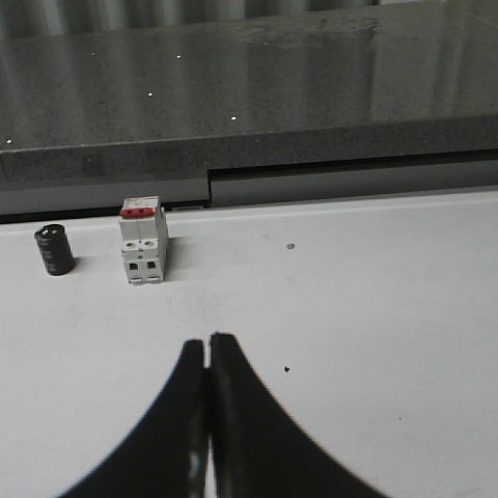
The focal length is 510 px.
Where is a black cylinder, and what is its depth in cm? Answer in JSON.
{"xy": [55, 250], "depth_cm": 51.5}
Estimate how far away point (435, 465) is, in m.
0.324
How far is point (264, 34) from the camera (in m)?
0.888
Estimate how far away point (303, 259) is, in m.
0.514
